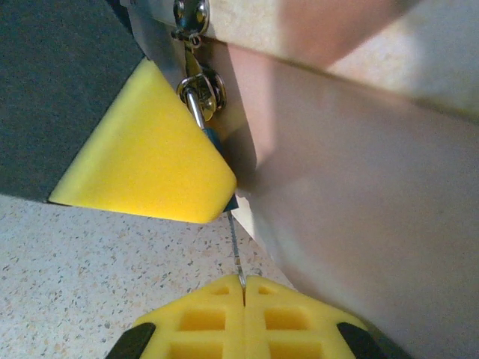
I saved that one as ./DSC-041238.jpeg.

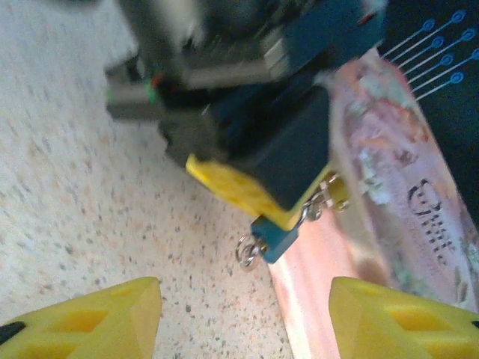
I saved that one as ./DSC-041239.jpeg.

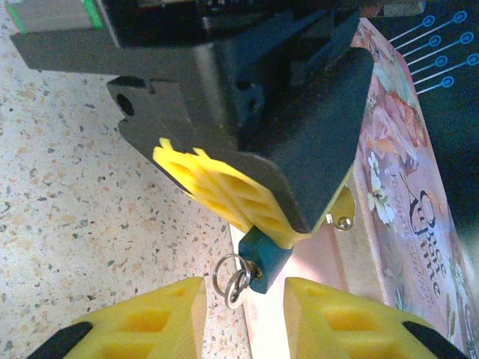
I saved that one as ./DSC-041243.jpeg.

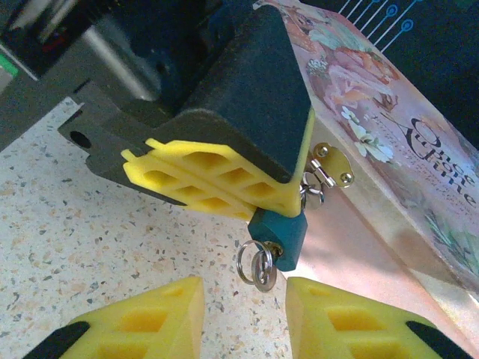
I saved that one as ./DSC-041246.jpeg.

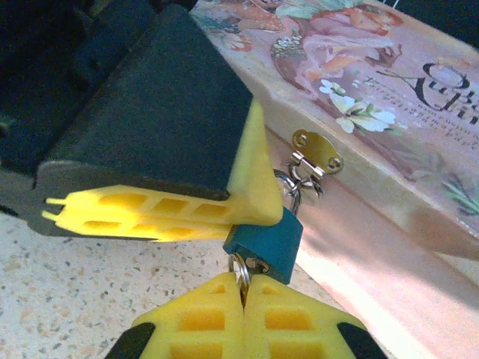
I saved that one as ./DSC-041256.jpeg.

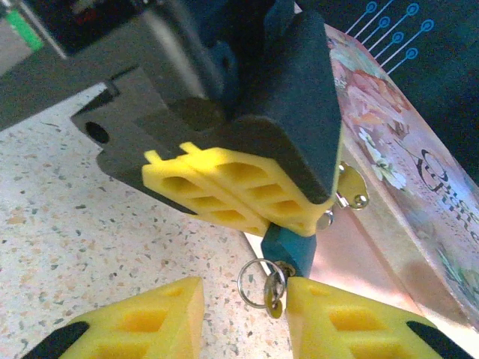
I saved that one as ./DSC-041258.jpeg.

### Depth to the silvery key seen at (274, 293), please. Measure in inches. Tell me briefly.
I'd say 3.7 inches.

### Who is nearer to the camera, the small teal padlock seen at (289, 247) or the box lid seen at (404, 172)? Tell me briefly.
Should be the small teal padlock.

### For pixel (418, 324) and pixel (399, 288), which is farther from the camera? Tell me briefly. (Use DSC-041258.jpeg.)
Pixel (399, 288) is the more distant one.

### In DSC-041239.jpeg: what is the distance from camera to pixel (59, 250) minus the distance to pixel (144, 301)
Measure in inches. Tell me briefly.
Pixel (59, 250) is farther by 2.3 inches.

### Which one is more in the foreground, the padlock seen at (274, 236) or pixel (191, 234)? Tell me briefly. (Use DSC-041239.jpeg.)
The padlock seen at (274, 236) is nearer.

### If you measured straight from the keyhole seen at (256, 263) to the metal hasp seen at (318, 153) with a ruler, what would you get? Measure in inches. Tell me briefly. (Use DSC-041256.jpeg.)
Roughly 2.0 inches in a straight line.

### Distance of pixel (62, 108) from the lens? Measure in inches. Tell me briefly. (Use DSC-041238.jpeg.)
Approximately 2.2 inches.

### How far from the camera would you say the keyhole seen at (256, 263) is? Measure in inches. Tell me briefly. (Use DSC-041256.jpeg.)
I'd say 3.7 inches.

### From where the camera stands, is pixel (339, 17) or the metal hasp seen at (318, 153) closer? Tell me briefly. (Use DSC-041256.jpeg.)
The closer one is the metal hasp seen at (318, 153).

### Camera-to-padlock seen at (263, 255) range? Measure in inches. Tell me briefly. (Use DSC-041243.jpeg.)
The camera is 3.9 inches from the padlock seen at (263, 255).

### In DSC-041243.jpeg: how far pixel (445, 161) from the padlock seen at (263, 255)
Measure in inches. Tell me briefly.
About 20.6 inches apart.

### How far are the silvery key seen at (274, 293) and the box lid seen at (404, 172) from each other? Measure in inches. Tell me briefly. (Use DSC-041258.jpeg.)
It's about 4.2 inches.

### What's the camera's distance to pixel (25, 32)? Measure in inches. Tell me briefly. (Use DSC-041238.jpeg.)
That's 2.2 inches.

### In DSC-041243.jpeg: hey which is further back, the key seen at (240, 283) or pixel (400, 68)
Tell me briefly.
It's pixel (400, 68).

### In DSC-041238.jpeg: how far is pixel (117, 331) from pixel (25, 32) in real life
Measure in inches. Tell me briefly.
Around 6.3 inches.

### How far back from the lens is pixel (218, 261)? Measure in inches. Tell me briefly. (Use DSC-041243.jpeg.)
About 6.7 inches from the camera.

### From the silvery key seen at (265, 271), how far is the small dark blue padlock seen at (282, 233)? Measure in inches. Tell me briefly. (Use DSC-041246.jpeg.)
The distance is about 0.6 inches.

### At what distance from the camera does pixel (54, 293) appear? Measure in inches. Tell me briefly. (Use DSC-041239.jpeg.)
The camera is 5.2 inches from pixel (54, 293).

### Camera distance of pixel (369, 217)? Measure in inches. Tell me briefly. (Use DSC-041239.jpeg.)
6.1 inches, roughly.

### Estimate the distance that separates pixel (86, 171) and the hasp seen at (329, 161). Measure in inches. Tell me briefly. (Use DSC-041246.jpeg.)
They're about 4.8 inches apart.

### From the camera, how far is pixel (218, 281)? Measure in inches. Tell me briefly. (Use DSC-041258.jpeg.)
I'd say 6.1 inches.

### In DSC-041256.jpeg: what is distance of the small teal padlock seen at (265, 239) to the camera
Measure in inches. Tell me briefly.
About 3.6 inches from the camera.

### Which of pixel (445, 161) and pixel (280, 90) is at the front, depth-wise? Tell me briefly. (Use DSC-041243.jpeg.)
Looks like pixel (280, 90).

